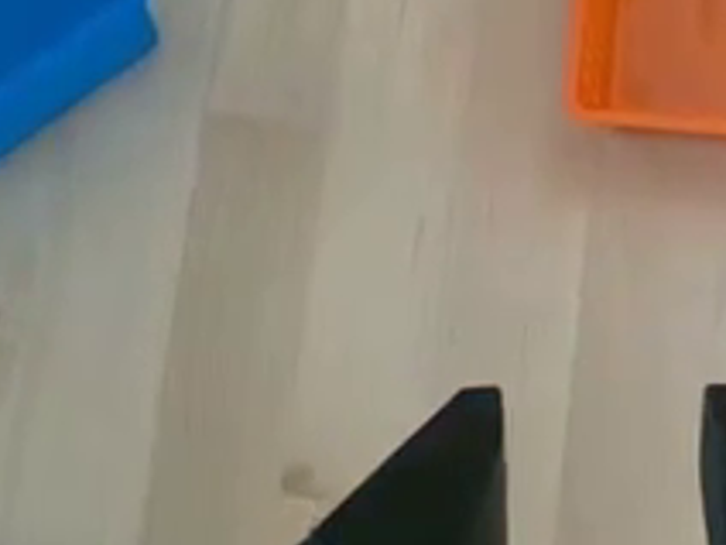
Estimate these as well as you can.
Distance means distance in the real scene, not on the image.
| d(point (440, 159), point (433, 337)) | 6.3 cm. |
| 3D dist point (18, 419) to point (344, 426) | 11.6 cm. |
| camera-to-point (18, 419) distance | 41.0 cm. |
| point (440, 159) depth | 39.5 cm. |
